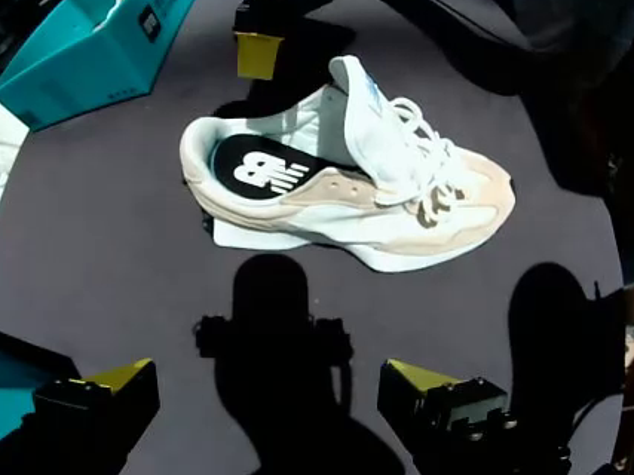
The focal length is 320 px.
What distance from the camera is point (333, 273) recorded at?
0.28m

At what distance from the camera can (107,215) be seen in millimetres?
317

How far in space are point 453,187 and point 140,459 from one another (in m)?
0.38

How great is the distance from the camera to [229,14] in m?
0.45

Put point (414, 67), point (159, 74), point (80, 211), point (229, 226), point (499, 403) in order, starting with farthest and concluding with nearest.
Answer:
point (159, 74) → point (414, 67) → point (80, 211) → point (229, 226) → point (499, 403)

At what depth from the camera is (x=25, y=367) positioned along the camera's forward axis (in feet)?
0.75

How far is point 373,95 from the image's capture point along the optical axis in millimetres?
155

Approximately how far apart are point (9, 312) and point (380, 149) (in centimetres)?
50.9

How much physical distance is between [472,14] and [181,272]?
2.111 feet

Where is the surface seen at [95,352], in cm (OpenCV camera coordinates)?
(-23.5, 12.6, 26.1)

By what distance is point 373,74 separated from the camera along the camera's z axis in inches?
14.33

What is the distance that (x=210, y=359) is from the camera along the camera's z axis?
0.26 m

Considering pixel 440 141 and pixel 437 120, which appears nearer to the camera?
pixel 440 141

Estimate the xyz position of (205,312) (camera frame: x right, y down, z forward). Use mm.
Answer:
(-103, 70, 274)

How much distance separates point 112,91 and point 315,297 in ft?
1.37

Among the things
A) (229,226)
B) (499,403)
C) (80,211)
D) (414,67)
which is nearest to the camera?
(499,403)

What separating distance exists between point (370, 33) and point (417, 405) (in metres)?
0.48

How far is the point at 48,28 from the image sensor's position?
361 mm

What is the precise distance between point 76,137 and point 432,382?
21.49 inches

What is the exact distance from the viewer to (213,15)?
45.1 centimetres

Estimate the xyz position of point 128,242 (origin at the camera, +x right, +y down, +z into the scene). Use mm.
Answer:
(-207, 5, 303)

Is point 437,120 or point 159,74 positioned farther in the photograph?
point 159,74

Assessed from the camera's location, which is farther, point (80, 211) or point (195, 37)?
point (195, 37)
